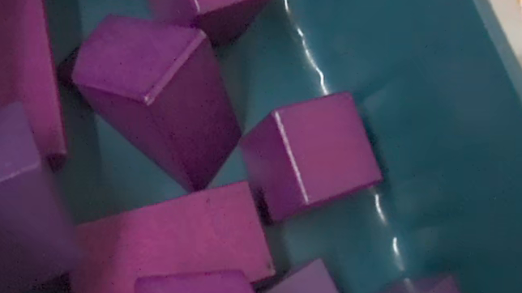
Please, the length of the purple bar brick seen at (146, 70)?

0.055m

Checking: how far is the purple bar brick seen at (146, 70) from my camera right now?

0.153m

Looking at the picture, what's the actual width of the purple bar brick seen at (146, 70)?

0.036m

